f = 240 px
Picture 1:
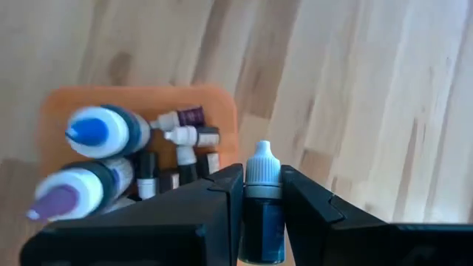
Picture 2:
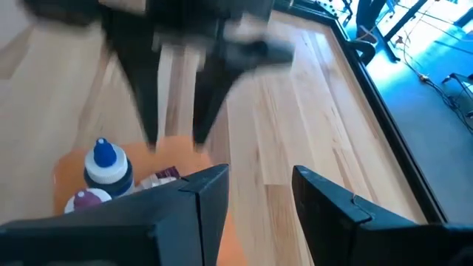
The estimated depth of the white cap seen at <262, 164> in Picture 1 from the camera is 4in.
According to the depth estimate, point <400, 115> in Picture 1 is 11in from the camera.
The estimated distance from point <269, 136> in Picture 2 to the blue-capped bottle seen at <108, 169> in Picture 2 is 9in.
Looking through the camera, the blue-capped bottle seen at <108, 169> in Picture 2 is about 7in away.
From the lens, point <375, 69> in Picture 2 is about 98in away.
